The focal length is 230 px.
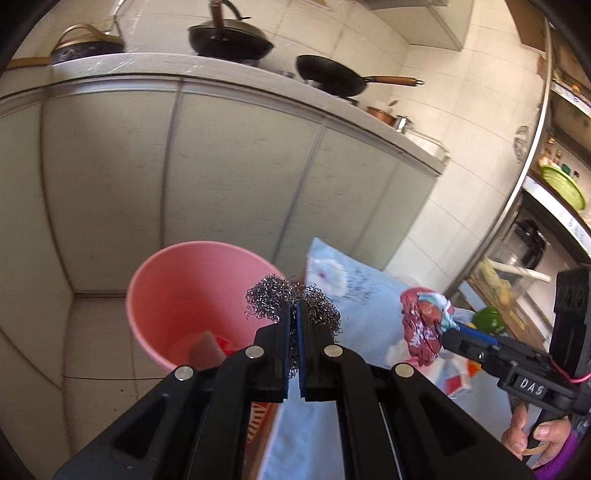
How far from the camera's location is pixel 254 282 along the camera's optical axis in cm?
36.2

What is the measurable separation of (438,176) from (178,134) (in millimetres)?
1143

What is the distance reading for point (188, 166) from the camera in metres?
0.497

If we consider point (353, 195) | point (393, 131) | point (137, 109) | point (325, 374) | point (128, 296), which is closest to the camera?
point (325, 374)

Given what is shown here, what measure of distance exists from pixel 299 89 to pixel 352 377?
1.951 feet

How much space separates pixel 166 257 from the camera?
0.967 ft

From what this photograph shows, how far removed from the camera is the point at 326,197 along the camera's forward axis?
754mm

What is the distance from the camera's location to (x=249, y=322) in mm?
394

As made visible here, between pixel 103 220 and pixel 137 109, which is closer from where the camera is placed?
pixel 137 109

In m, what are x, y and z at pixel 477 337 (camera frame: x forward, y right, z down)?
(0.129, 0.148, 0.070)

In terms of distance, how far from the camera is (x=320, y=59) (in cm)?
59.7

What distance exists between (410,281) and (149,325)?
1154mm

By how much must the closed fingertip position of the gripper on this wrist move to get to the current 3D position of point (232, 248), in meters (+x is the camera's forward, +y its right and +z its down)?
(0.220, -0.096, -0.039)

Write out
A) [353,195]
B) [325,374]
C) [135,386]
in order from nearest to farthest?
[325,374] → [135,386] → [353,195]

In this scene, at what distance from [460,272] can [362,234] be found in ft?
1.580

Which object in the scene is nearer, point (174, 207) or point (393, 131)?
point (174, 207)

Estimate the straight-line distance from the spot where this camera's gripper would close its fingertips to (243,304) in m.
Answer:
0.279

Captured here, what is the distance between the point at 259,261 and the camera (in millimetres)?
350

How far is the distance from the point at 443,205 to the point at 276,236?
0.857 m

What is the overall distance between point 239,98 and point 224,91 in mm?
42

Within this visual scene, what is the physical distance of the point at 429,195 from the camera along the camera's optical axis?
1.023 metres

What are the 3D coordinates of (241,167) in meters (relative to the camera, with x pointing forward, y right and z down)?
(0.563, -0.137, -0.220)

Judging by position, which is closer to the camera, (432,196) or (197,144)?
(197,144)

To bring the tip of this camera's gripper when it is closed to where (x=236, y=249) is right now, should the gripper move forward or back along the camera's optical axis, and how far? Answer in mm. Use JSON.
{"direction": "forward", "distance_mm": 221}

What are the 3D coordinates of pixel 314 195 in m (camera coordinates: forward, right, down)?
(0.728, 0.068, -0.181)

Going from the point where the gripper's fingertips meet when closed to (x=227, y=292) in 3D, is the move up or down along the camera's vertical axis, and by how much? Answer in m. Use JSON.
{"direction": "down", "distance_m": 0.039}

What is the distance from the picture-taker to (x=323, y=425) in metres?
0.180
